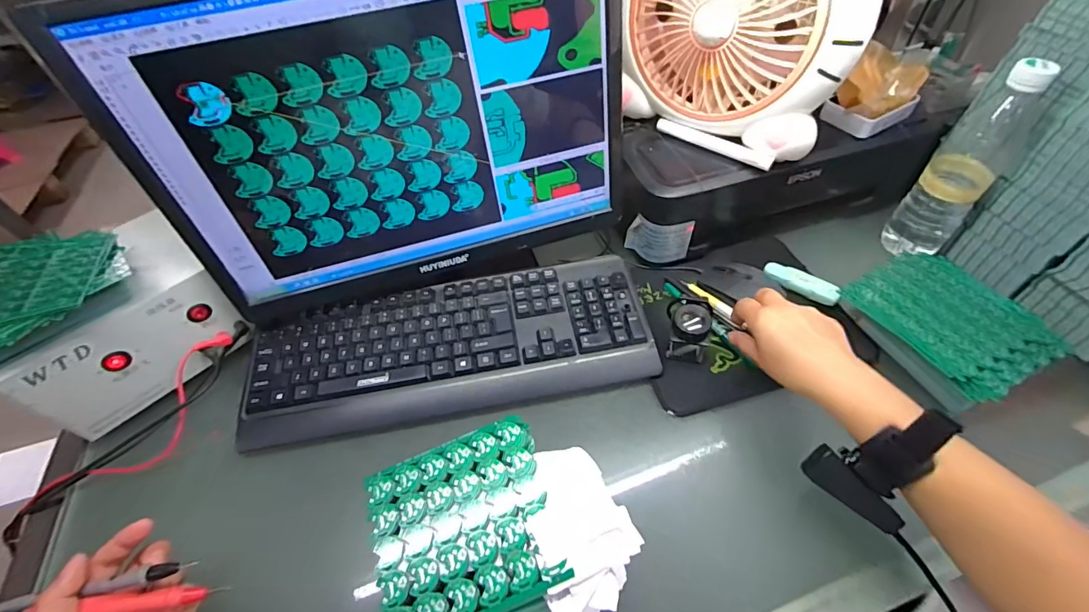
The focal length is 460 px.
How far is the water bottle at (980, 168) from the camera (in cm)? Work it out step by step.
Edges: (1057, 62), (891, 253)
Actual size ≈ 29.1 cm
Size in pixels = √((1057 - 891)² + (253 - 62)²) = 253 px
Depth = focal length × actual size / size in pixels = 460 × 29.1 / 253 = 52.9 cm
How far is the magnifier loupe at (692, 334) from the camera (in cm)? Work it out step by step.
Edges: (689, 299), (689, 361)
Actual size ≈ 6.7 cm
Size in pixels = 361 - 299 = 62 px
Depth = focal length × actual size / size in pixels = 460 × 6.7 / 62 = 49.7 cm
